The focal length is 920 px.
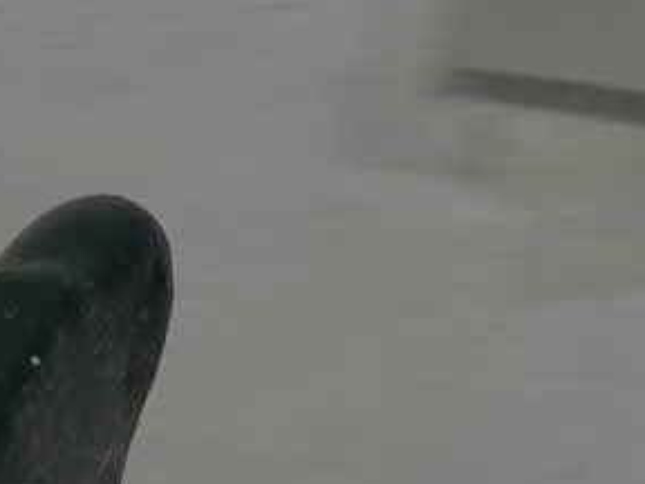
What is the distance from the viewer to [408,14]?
0.183 metres

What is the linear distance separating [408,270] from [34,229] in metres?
0.140

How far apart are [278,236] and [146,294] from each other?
124mm

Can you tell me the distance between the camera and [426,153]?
7.96 inches

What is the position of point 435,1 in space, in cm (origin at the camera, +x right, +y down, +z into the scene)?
(2.3, -4.9, 18.1)

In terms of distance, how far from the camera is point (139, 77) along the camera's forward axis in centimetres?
19.6

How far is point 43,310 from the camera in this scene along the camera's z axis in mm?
74

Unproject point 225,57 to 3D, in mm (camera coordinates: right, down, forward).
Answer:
(-20, -39, 192)

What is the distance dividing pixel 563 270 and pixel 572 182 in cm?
2.5

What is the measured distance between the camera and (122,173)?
0.210 metres

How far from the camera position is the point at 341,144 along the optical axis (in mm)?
202

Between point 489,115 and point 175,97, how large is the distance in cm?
6.8

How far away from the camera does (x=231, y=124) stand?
0.659ft

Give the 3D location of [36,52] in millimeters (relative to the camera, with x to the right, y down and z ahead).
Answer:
(-60, -40, 194)

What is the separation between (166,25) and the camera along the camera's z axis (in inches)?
7.42

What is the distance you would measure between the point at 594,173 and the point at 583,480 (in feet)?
0.337

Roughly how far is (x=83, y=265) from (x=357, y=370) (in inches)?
6.48

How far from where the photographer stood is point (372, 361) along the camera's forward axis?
0.239 m
